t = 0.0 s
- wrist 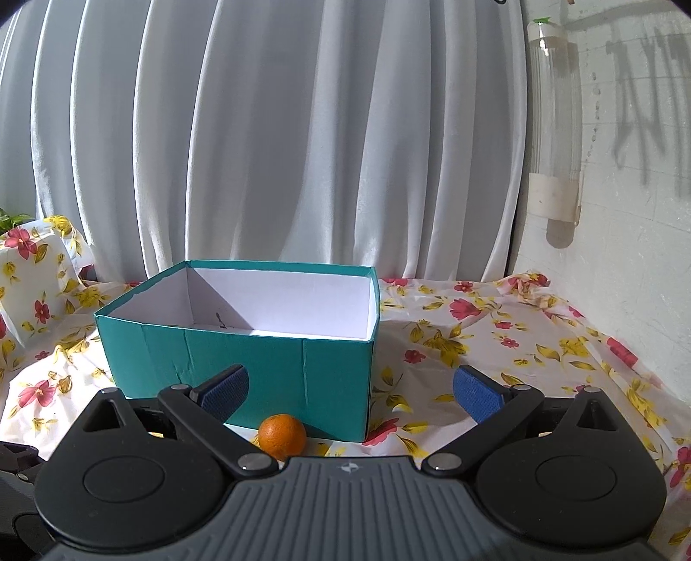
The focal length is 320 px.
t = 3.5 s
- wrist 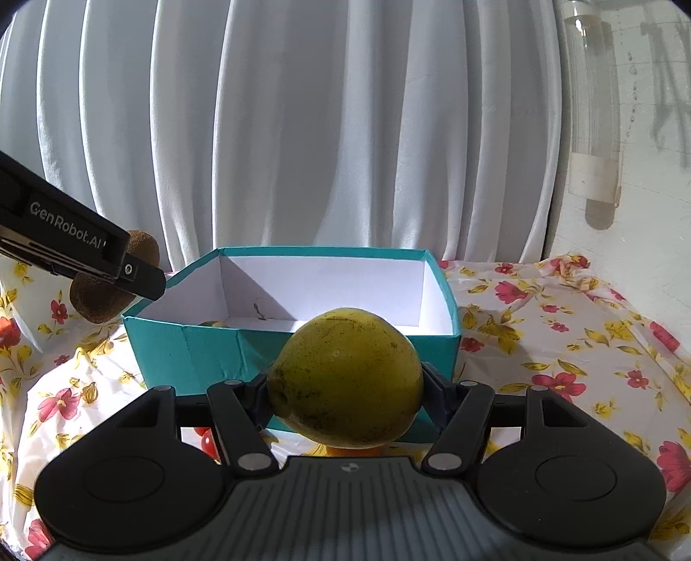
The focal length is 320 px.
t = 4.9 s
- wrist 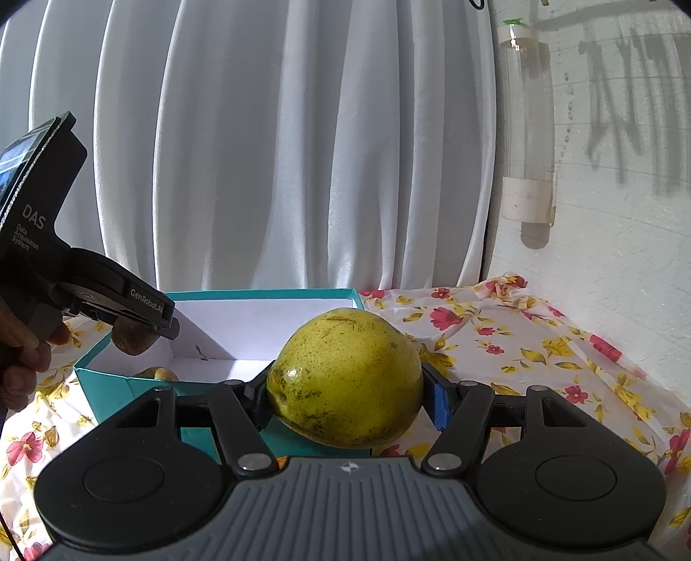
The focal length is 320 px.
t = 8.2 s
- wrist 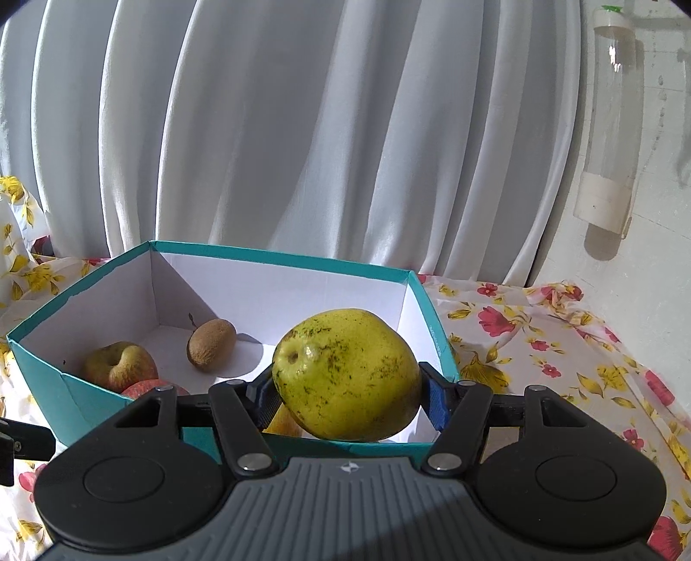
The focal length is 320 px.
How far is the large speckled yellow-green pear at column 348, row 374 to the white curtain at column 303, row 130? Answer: 17.3 inches
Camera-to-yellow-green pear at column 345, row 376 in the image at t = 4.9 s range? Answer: 3.7 inches
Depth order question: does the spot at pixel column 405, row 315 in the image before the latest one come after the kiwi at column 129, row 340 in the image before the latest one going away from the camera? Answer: Yes
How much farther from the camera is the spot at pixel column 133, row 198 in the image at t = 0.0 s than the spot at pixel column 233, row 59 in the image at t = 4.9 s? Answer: 4.5 inches
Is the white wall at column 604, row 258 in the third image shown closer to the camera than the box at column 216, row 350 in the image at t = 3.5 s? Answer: No
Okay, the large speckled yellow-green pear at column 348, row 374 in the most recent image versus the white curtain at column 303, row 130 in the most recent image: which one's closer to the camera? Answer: The large speckled yellow-green pear
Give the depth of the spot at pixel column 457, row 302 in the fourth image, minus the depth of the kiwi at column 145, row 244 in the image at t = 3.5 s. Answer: 13.6 inches
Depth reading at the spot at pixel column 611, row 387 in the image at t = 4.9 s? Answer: 12.9 inches
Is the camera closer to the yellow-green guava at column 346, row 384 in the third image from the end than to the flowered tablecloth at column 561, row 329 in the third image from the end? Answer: Yes
